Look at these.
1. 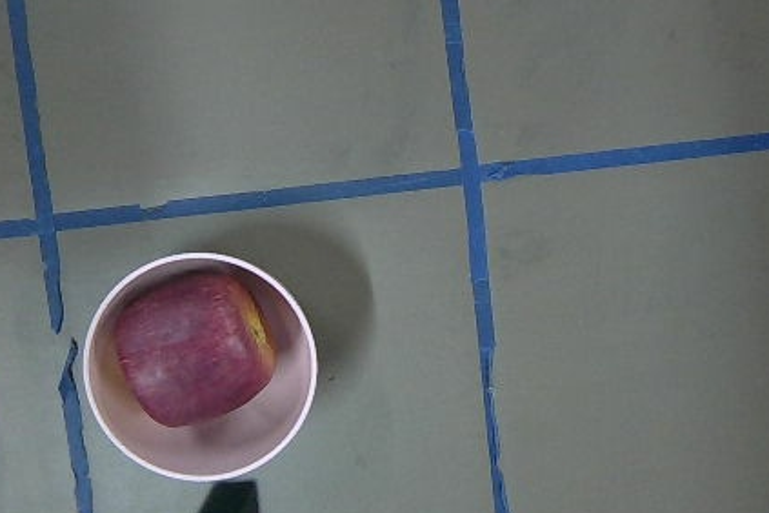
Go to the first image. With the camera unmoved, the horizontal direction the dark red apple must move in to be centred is right.
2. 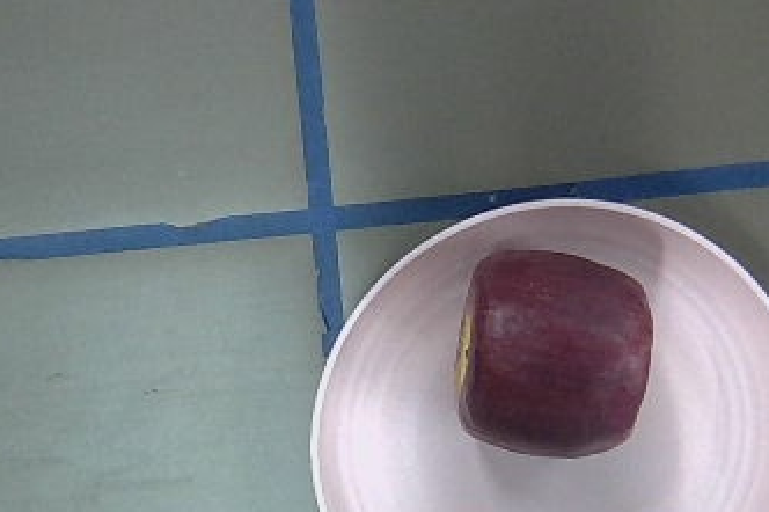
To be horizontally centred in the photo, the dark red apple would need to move left.
